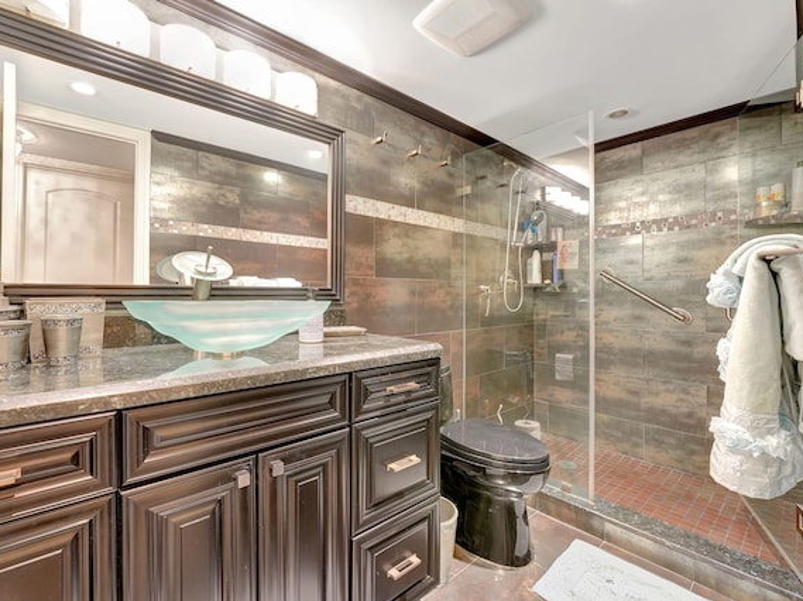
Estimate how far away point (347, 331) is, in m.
1.538
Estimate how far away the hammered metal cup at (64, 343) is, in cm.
94.6
